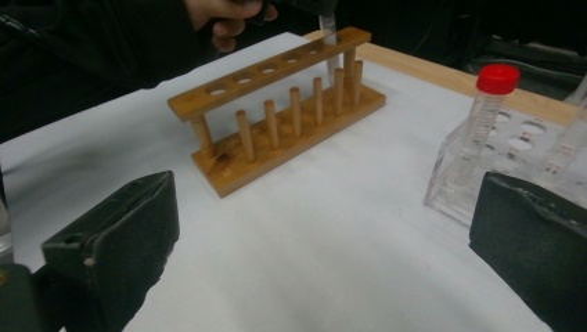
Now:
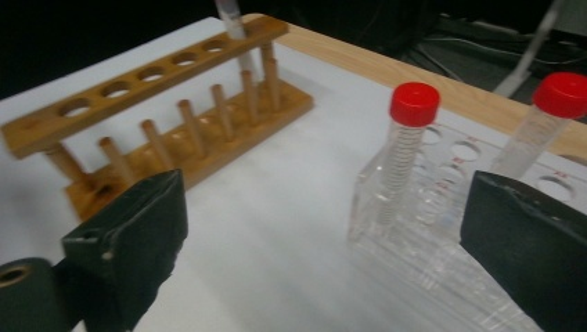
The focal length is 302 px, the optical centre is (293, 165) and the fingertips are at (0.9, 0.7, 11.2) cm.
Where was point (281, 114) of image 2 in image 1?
[359, 108]
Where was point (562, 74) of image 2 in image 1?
out of view
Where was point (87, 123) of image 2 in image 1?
[222, 102]
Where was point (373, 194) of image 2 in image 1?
[455, 155]
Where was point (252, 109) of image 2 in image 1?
[338, 102]
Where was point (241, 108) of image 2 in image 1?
[327, 101]
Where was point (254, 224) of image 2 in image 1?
[340, 189]
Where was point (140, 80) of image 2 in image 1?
[260, 72]
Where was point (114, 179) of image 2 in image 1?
[229, 149]
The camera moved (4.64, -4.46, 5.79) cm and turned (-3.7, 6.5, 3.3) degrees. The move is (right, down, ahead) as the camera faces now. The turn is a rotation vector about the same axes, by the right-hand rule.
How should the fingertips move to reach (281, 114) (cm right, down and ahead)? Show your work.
In image 1: (359, 108)
Lens distortion: small
Corrected for the turn = (359, 108) rotated by (3.7, -6.5, -3.3) degrees = (321, 86)
Parallax in x = 321 − 281 = 40 px
Pixels from centre = 321 − 293 = 28 px
Depth = (focal length × move right − pixels from centre × move ahead) / parallax = (302 × 4.64 − 28 × 5.79) / 40 = (1401.28 − 162.12) / 40 = 1239.16 / 40 = 31.0 cm
Right of the camera = (x − centre x) × depth / focal length = (281 − 293) × 31.0 / 302 = -1.2 cm
Down from the camera = (y − centre y) × depth / focal length = (114 − 165) × 31.0 / 302 = -5.2 cm
From the fingertips = (right, down, depth) − fingertips = (-1.2, -5.2, 31.0) − (0.9, 0.7, 11.2) = (-2.1, -5.9, 19.8) cm
Between the fingers? no
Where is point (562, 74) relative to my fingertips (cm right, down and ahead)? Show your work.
In image 1: out of view, so can't triangulate
Depth by eye ≈ 13.7 cm
Right of the camera ≈ 12.4 cm
Down from the camera ≈ -4.2 cm
From the fingertips = (right, down, depth) − fingertips = (12.4, -4.2, 13.7) − (0.9, 0.7, 11.2) = (11.5, -4.9, 2.5) cm
Between the fingers? no
